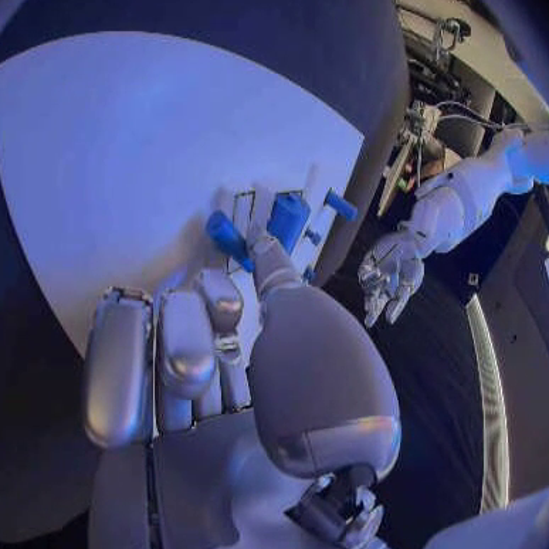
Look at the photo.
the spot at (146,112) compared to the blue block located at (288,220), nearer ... spot at (146,112)
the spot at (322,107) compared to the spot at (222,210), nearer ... spot at (222,210)
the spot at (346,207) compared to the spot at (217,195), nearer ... spot at (217,195)
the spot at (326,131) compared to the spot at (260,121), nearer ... spot at (260,121)
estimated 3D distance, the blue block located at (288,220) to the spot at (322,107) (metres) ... 0.110
